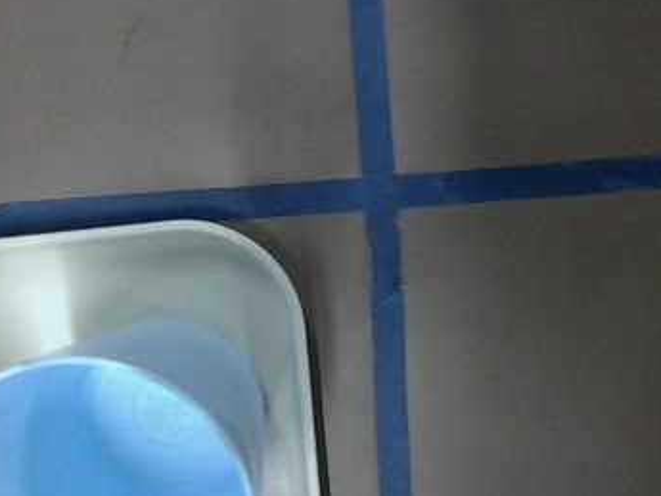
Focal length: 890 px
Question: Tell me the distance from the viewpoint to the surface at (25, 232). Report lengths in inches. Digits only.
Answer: 10.6

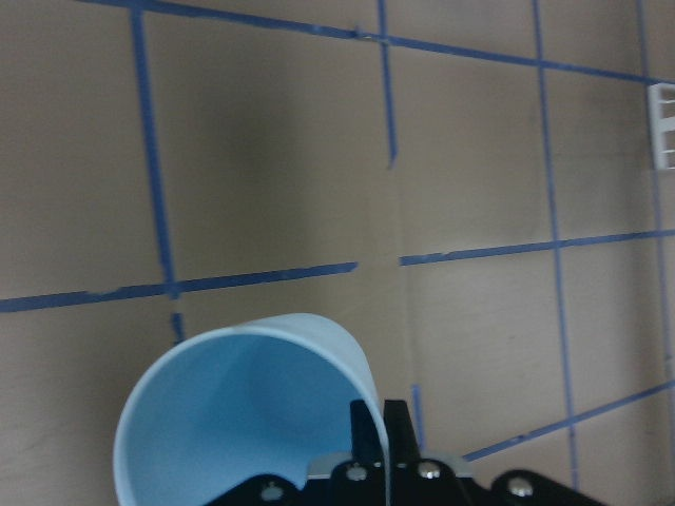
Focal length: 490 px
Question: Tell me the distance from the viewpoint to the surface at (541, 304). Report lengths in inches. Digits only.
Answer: 19.9

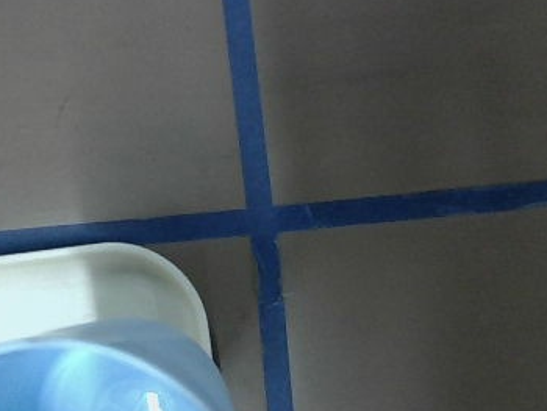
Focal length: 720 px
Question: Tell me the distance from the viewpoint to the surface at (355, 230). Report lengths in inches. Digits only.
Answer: 10.8

